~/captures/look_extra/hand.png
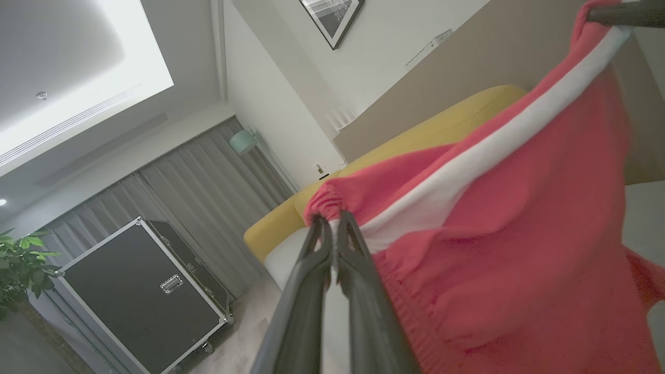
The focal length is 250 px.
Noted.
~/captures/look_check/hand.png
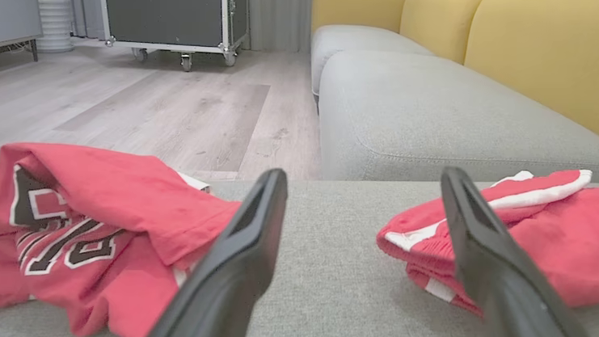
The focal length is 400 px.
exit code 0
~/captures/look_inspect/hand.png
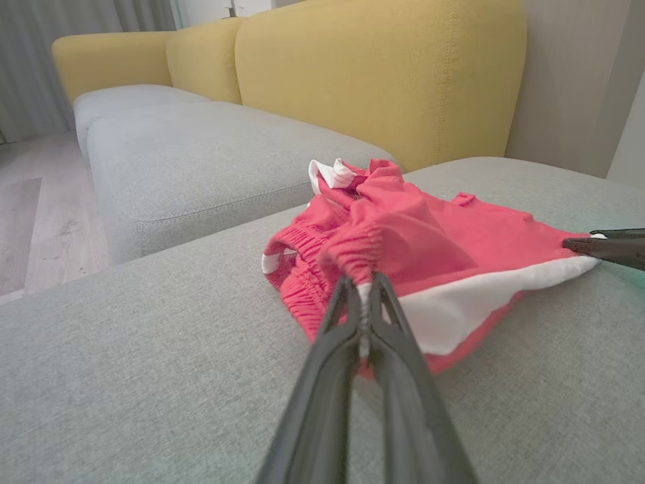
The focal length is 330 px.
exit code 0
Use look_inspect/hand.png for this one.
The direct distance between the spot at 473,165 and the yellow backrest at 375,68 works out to 0.4 meters.
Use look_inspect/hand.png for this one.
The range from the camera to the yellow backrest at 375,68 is 0.8 meters.
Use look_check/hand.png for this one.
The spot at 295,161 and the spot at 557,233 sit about 1.1 meters from each other.
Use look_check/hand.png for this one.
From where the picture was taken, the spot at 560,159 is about 0.6 meters away.
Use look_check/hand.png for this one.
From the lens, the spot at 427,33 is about 2.0 meters away.
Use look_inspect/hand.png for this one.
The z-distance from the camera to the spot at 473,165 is 0.5 meters.
